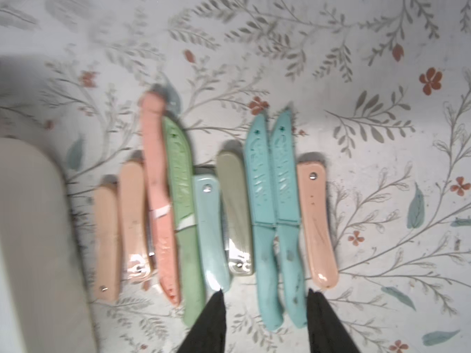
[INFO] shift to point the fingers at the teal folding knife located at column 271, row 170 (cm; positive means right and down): +0.0, -0.5
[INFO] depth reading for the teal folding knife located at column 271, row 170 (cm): 18.8
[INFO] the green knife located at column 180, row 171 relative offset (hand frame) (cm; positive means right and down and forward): -7.3, -0.2, +10.8
